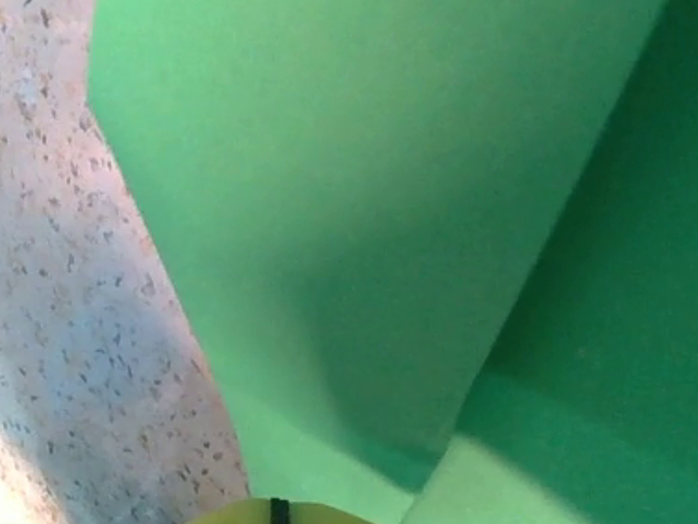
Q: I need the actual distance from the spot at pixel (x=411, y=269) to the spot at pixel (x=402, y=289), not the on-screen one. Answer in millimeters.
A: The distance is about 3 millimeters.
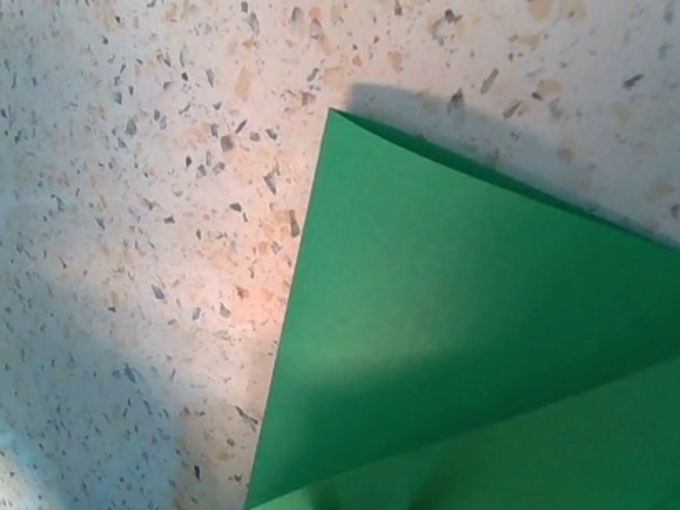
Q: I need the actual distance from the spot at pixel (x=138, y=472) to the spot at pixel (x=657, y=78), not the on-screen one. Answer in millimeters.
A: The distance is about 146 millimeters.
